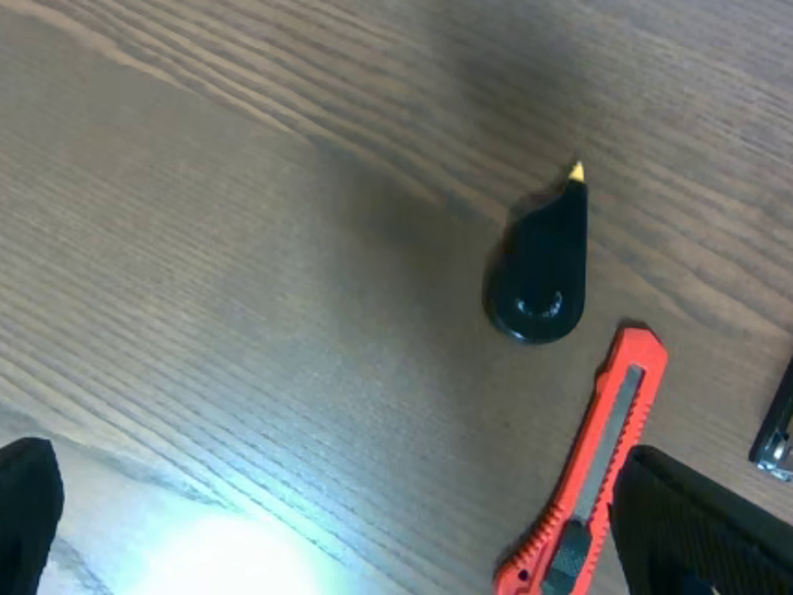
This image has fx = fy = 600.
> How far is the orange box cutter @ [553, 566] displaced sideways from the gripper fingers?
right 10.1 cm
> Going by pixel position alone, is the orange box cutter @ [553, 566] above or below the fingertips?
below
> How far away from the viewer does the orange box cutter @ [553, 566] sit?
roughly 27.2 cm
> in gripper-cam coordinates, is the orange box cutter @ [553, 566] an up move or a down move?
down
